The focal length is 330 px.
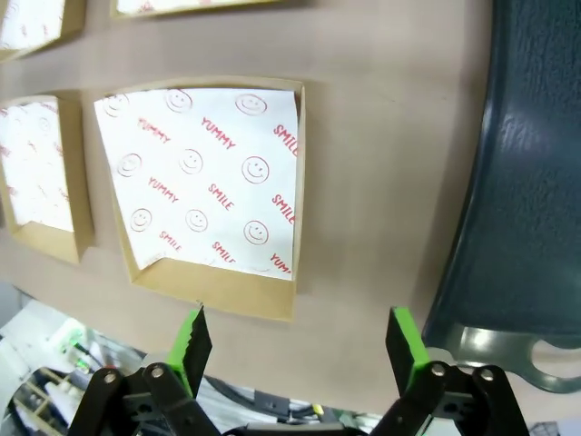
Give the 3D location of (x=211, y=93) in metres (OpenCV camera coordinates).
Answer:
(-0.045, -0.074, 0.170)

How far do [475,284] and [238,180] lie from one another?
0.554 ft

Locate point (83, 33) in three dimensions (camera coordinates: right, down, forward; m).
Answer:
(-0.162, -0.150, 0.189)

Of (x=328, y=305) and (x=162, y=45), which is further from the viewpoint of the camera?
(x=328, y=305)

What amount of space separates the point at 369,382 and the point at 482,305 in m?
0.116

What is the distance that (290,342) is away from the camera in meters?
0.253

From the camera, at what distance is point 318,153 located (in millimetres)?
189

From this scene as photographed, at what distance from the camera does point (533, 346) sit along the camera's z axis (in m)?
0.191

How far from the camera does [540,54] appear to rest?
0.126 meters

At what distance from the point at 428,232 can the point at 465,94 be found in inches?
3.38

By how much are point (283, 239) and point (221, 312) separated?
9.0 centimetres

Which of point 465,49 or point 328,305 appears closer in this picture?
point 465,49

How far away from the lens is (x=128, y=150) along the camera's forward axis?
0.191 metres

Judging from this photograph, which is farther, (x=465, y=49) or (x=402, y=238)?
(x=402, y=238)

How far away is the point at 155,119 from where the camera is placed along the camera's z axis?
0.188m

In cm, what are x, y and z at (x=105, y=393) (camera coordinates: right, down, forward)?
(-5.7, 5.2, 8.1)

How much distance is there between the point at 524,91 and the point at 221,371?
1.074 ft

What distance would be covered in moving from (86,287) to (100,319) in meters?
0.042

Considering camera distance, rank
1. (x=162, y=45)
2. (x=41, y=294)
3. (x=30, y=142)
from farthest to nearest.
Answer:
(x=41, y=294)
(x=30, y=142)
(x=162, y=45)

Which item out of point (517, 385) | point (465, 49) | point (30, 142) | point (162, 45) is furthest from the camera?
point (30, 142)

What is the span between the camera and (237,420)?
1.883 ft

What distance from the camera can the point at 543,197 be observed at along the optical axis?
0.515 ft

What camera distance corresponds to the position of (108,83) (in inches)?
7.94
